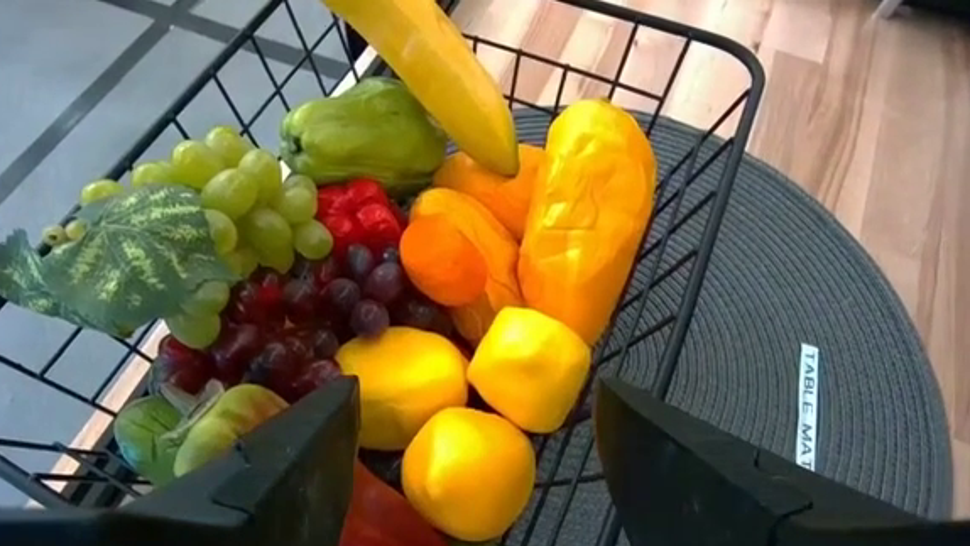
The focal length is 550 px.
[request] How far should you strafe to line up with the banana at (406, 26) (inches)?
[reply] Left by 1.0 inches
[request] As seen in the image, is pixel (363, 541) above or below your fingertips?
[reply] Below
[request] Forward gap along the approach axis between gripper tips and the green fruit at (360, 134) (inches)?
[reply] 7.9 inches
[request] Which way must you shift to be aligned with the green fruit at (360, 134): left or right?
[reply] Left
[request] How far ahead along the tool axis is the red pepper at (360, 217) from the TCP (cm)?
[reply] 17.4 centimeters
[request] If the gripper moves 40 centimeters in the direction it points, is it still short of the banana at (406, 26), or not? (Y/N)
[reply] N
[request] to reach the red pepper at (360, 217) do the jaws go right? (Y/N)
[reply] N
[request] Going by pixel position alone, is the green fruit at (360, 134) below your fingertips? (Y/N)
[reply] N
